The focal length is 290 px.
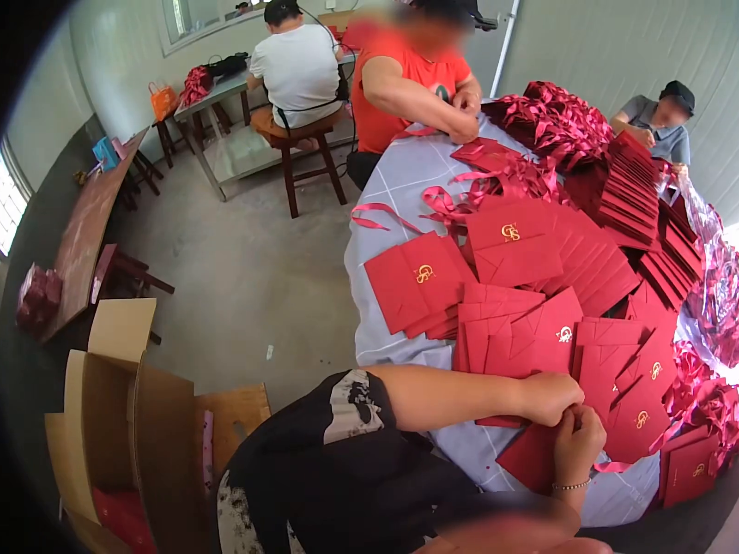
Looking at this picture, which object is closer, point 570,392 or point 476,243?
point 570,392

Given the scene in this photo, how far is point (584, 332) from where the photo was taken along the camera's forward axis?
36.1cm

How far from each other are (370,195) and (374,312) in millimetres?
278

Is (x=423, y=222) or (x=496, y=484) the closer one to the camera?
(x=496, y=484)

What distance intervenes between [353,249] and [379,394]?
30.6 centimetres

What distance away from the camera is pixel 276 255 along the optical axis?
5.035 feet

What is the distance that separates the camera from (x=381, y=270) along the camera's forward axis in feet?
1.596

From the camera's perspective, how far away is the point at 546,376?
1.046 ft

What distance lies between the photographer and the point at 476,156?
0.613 metres

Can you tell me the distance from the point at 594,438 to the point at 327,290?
130.3 cm

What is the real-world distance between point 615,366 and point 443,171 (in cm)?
55.9

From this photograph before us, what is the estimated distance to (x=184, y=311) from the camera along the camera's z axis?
1531mm

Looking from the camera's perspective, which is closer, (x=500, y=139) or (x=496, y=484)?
(x=496, y=484)

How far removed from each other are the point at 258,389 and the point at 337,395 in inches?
21.91

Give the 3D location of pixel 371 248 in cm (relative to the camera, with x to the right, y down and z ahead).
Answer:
(0.3, -5.4, 53.0)

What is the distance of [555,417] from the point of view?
290 millimetres

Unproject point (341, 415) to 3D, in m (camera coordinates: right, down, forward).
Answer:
(-0.027, 0.118, 0.223)

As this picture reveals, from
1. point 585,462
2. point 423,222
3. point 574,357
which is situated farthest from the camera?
point 423,222

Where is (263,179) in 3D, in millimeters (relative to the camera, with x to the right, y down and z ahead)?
(-958, -838, 2277)

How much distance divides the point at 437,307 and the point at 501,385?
0.157 meters

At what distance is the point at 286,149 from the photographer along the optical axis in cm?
139.3

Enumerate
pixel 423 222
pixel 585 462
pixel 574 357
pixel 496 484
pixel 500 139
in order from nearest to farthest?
pixel 585 462
pixel 496 484
pixel 574 357
pixel 423 222
pixel 500 139

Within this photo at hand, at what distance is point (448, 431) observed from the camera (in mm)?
361
